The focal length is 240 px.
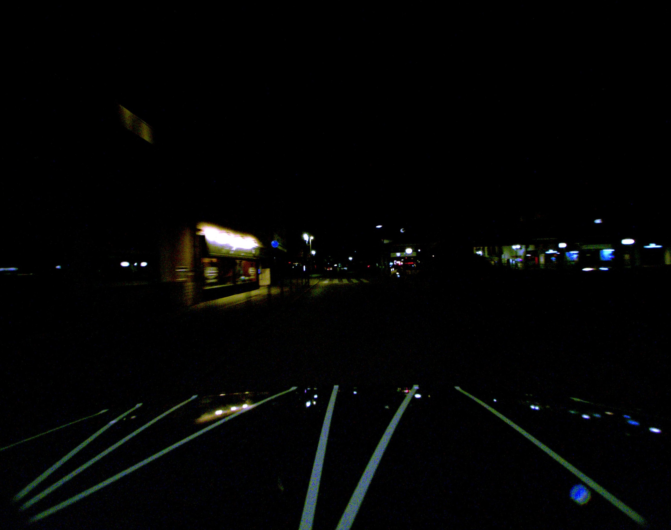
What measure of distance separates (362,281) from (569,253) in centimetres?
3774

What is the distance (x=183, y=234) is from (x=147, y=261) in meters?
1.64

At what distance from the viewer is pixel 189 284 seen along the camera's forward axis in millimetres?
9716

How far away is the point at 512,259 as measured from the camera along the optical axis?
5161 cm

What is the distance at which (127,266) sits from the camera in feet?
24.8

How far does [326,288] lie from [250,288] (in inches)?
207

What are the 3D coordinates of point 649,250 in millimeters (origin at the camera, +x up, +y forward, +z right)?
(2538, 33982, 45074)

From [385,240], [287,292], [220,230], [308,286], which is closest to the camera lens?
[220,230]

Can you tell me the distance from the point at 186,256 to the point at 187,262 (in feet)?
0.84

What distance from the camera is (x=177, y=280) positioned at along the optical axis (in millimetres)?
9073

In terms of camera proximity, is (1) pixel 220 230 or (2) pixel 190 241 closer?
(2) pixel 190 241

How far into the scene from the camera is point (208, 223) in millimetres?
10986

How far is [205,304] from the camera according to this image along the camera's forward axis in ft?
35.2

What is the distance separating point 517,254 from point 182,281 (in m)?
53.5

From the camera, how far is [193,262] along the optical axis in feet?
32.8

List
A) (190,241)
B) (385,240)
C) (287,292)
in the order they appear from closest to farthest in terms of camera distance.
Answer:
(190,241)
(287,292)
(385,240)

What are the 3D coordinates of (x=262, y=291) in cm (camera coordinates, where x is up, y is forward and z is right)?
(-163, 1639, -514)

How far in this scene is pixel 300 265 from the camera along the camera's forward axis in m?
59.0

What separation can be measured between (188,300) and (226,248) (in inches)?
140

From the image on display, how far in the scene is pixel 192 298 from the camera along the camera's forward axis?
32.2 ft

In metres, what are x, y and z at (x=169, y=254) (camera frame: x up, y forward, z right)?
(0.48, 8.70, -6.17)

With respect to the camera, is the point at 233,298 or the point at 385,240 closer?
the point at 233,298
